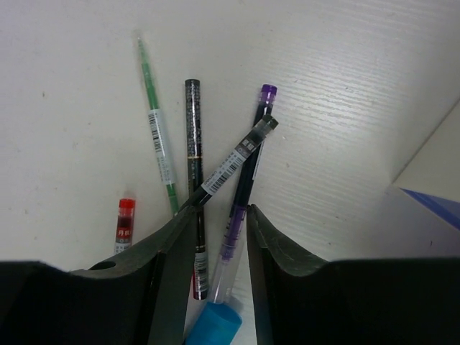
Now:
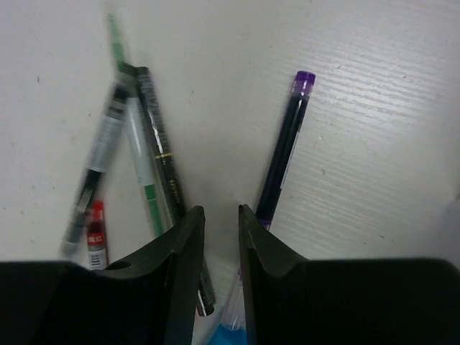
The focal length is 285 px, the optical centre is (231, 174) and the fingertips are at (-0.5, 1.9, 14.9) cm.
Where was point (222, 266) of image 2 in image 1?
[211, 250]
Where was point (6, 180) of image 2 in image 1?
[11, 183]
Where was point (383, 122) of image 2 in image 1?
[332, 124]
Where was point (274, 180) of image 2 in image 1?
[247, 173]
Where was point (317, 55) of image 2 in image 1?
[278, 72]
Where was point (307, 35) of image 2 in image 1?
[269, 56]
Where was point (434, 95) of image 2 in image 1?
[370, 102]
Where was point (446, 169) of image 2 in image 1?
[383, 160]
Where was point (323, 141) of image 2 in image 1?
[285, 141]
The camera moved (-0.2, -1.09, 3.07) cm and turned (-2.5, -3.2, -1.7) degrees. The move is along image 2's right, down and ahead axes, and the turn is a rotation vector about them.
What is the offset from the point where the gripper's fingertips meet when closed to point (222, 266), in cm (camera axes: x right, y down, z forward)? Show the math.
In image 1: (211, 250)
Lens distortion: small
Corrected for the turn = (211, 250) rotated by (2.5, 3.2, 1.7) degrees = (225, 236)
Disparity in y = 236 - 266 = -30 px
Pixels from centre = 236 - 174 = 62 px
Depth = (focal length * move down - pixels from centre * move ahead) / disparity = (285 * (-1.09) - 62 * 3.07) / (-30) = (-310.65 - 190.34) / (-30) = -500.99 / (-30) = 16.7 cm
Right of the camera = (x - centre x) * depth / focal length = (222 - 231) * 16.7 / 285 = -0.5 cm
Down from the camera = (y - centre y) * depth / focal length = (266 - 174) * 16.7 / 285 = 5.4 cm
Offset = (right, down, depth) - fingertips = (-0.5, 5.4, 16.7) - (-0.5, 1.9, 14.9) = (0.0, 3.5, 1.8) cm
If I closed now, would that point be between the fingertips? no
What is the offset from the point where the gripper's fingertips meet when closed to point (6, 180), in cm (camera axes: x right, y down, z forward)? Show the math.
In image 1: (11, 183)
Lens distortion: small
Corrected for the turn = (11, 183) rotated by (2.5, 3.2, 1.7) degrees = (35, 164)
Disparity in x = 35 - 6 = 29 px
Pixels from centre = 35 - 231 = -196 px
Depth = (focal length * move right - pixels from centre * move ahead) / disparity = (285 * (-0.2) - (-196) * 3.07) / 29 = (-57 - (-601.72)) / 29 = 544.72 / 29 = 18.8 cm
Right of the camera: about -15.1 cm
Down from the camera: about 0.4 cm
Offset = (right, down, depth) - fingertips = (-15.1, 0.4, 18.8) - (-0.5, 1.9, 14.9) = (-14.6, -1.5, 3.9) cm
If I closed now, would that point be between the fingertips? no
